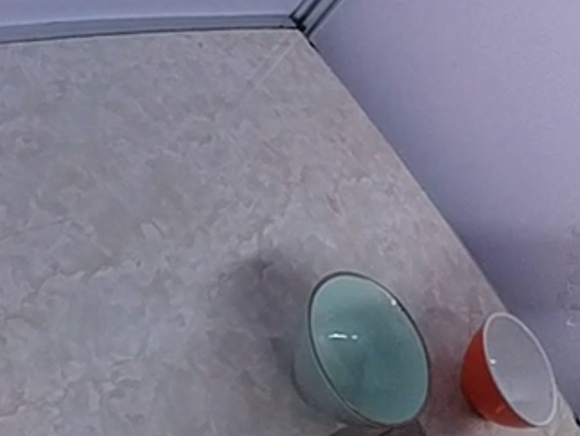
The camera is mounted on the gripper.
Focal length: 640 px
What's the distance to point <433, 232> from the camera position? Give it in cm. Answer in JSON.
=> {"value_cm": 72.0}
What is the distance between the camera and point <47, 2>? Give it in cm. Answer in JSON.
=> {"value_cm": 52.1}
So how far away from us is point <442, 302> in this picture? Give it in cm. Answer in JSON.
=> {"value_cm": 65.0}
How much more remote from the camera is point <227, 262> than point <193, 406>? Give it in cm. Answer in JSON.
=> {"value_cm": 9.3}
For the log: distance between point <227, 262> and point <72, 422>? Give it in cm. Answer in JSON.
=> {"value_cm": 18.9}
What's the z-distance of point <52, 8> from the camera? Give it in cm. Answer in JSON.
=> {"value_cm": 53.3}
